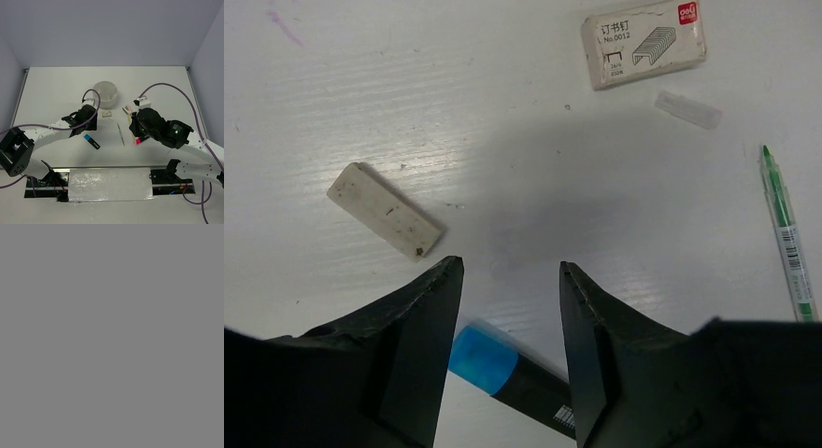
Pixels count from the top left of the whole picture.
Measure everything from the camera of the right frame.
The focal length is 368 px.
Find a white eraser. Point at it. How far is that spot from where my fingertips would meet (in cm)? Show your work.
Where the fingertips would meet: at (508, 268), depth ≈ 14.9 cm
White eraser: at (385, 210), depth ≈ 17.5 cm
Ahead = object depth - fingertip depth = 17.5 - 14.9 = 2.6 cm
Right of the fingertips ≈ -6.0 cm
Down from the fingertips ≈ -2.5 cm
Straight-line distance = sqrt(ahead^2 + right^2 + down^2) = sqrt(2.6^2 + (-6.0)^2 + (-2.5)^2) = 7.0 cm
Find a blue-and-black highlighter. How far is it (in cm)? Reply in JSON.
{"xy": [505, 374], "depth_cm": 18.9}
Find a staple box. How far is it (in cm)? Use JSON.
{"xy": [644, 42], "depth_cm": 16.9}
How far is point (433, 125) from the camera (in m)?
0.180
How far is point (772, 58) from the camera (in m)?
0.190
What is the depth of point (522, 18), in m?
0.176
